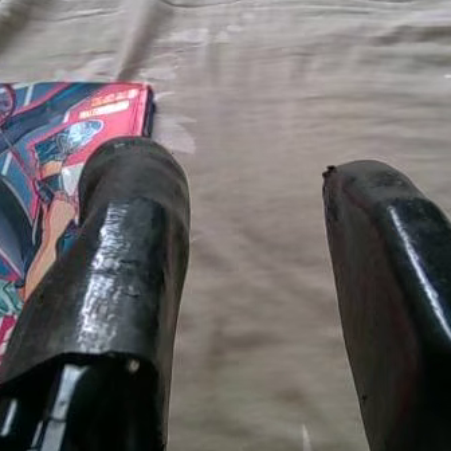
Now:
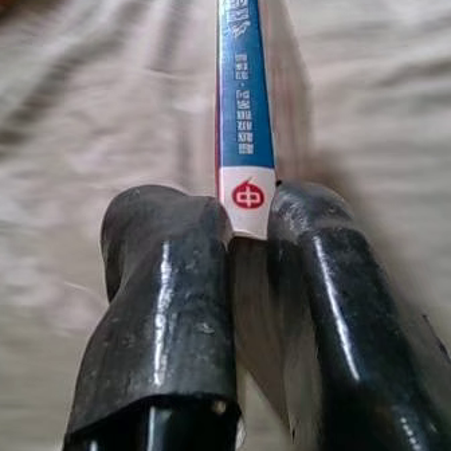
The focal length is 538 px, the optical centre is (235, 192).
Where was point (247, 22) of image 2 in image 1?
moved
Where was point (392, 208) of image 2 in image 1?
[396, 150]
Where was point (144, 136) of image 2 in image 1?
[144, 59]
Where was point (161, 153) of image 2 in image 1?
[161, 79]
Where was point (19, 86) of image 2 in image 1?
out of view
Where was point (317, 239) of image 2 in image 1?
on the gripper
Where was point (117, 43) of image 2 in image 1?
out of view
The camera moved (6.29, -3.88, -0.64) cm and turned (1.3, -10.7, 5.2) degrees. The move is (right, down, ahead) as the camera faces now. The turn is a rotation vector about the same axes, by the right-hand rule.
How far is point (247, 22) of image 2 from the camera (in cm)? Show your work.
Match in image 1: it moved, so can't triangulate
Depth by eye ≈ 13.6 cm
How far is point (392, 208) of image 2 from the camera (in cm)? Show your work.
Match in image 1: (396, 150)
Lens distortion: small
Without the rotation = (396, 150) rotated by (-1.3, 10.7, -5.2) degrees = (508, 139)
Parallax in x = 508 - 392 = 116 px
Pixels from centre = 508 - 235 = 273 px
Depth = (focal length * move right - pixels from centre * move ahead) / parallax = (538 * 6.29 - 273 * (-0.64)) / 116 = (3384.02 - (-174.72)) / 116 = 3558.74 / 116 = 30.7 cm
